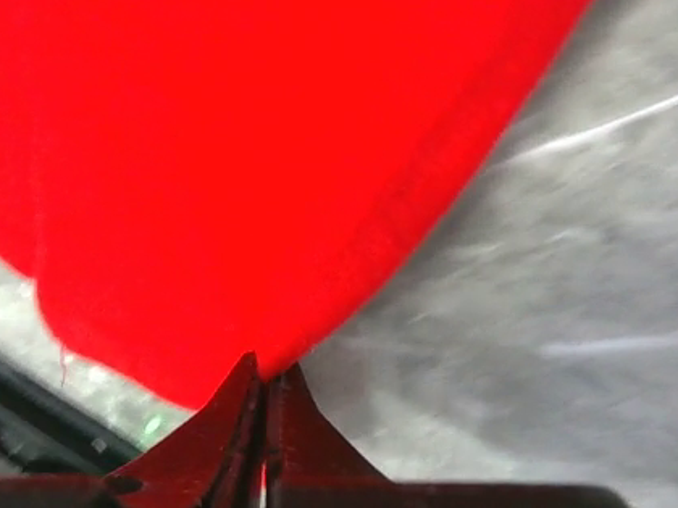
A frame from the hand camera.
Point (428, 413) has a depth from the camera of 15.4 centimeters.
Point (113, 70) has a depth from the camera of 12.1 centimeters.
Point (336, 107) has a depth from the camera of 10.9 centimeters.
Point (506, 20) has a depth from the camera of 9.2 centimeters.
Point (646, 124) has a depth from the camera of 9.7 centimeters.
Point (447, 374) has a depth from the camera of 14.4 centimeters.
